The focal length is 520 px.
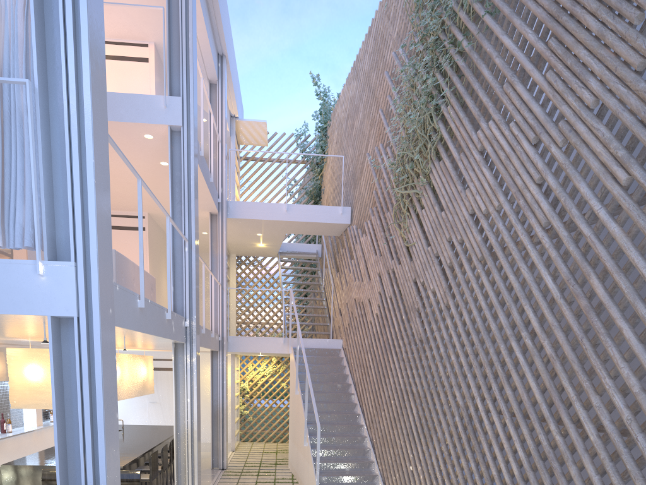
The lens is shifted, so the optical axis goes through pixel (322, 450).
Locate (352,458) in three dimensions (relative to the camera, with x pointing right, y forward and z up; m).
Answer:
(0.25, 4.38, -0.06)

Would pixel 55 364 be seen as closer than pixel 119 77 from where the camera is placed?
Yes

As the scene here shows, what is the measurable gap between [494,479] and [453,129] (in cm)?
193

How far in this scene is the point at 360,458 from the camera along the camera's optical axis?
439cm

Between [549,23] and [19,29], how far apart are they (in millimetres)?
1895

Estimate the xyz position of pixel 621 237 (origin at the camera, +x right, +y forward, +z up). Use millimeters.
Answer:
(956, 1661, 685)

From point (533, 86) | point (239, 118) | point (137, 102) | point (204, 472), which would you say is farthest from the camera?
point (239, 118)

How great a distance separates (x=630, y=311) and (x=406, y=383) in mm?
1510

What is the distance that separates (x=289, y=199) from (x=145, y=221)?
8.43 feet

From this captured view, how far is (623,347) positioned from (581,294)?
1.94 metres

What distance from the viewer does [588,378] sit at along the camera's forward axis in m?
1.83

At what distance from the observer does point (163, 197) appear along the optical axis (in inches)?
183

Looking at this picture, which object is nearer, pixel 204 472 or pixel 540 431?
pixel 540 431

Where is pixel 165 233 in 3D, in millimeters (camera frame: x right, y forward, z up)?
(-1795, 5920, 2478)

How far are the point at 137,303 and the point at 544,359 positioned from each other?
5.81ft

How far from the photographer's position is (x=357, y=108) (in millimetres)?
5165

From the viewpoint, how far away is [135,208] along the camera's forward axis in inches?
197

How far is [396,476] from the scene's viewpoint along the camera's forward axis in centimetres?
382

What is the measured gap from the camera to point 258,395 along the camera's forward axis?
24.4ft

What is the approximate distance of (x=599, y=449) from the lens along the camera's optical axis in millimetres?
1761

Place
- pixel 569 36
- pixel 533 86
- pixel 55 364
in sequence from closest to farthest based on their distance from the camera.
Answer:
pixel 55 364 → pixel 569 36 → pixel 533 86

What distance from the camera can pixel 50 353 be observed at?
1641 millimetres

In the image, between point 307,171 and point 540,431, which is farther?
point 307,171
